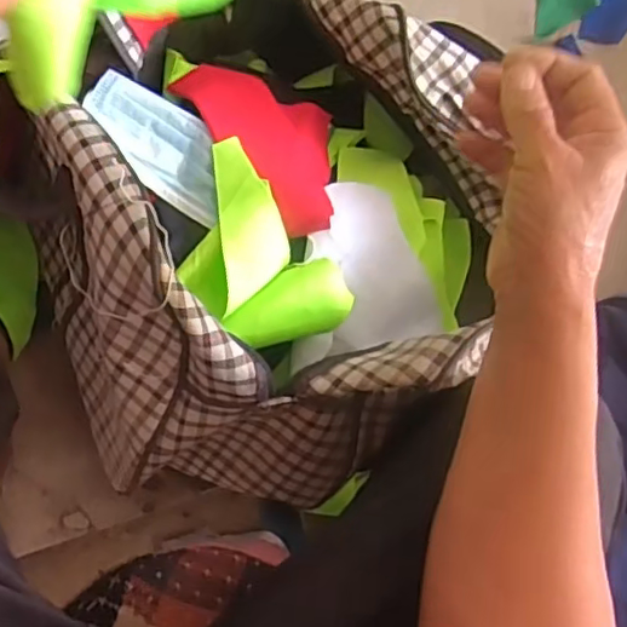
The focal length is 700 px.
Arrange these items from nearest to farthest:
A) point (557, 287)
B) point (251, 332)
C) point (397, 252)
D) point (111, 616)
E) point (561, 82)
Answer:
point (557, 287) → point (561, 82) → point (111, 616) → point (251, 332) → point (397, 252)

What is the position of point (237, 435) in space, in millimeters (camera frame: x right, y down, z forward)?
(-61, 97, 548)

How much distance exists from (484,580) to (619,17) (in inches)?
27.64

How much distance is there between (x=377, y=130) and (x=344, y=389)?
0.301 metres

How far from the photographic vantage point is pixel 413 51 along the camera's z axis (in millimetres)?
528

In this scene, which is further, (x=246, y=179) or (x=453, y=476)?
(x=246, y=179)

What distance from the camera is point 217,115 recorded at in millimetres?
551

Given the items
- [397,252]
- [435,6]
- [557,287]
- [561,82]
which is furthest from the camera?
[435,6]

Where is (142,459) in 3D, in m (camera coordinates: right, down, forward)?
(-0.128, 0.109, 0.504)

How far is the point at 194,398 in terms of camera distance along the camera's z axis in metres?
0.469

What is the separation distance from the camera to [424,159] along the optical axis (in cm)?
65.5

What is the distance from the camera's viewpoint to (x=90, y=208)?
1.383 feet

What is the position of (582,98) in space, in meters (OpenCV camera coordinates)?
(0.132, -0.106, 0.367)

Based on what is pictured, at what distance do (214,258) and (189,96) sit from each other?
0.140 metres

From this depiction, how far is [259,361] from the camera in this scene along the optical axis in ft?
1.468

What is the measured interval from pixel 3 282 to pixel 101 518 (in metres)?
0.237

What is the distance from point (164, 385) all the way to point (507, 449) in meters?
0.231

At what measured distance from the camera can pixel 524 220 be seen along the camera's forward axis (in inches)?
13.82

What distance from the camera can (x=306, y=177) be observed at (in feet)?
1.857

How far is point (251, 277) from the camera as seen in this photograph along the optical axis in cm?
54.0

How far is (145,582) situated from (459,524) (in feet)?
0.754

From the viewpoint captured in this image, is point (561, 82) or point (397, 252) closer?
point (561, 82)

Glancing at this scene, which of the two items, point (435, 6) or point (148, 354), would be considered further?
point (435, 6)
